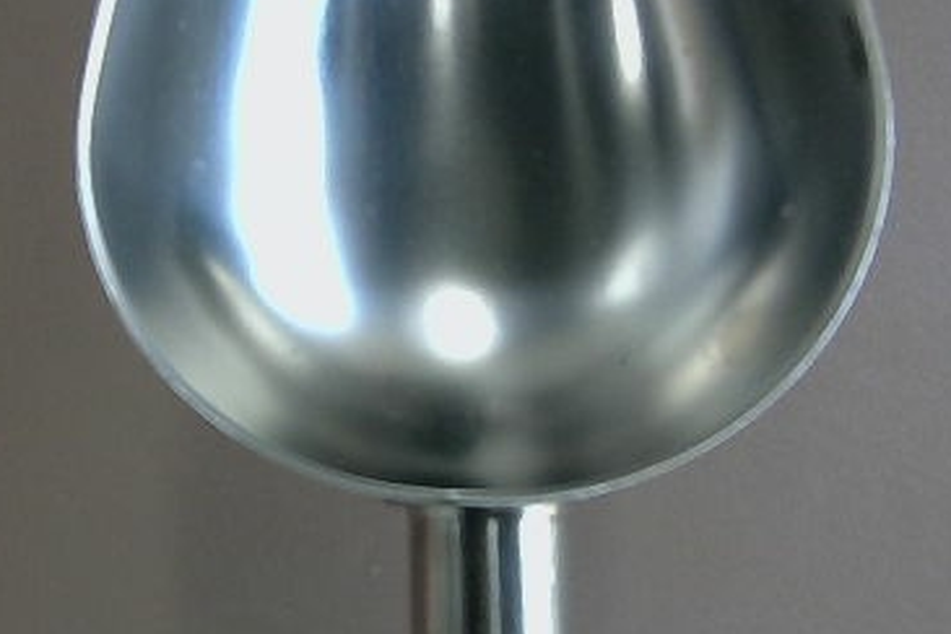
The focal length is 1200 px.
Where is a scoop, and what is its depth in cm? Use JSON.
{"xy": [481, 162], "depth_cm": 14.5}
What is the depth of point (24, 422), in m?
0.28
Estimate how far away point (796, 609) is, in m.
0.28
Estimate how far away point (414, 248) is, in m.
0.14
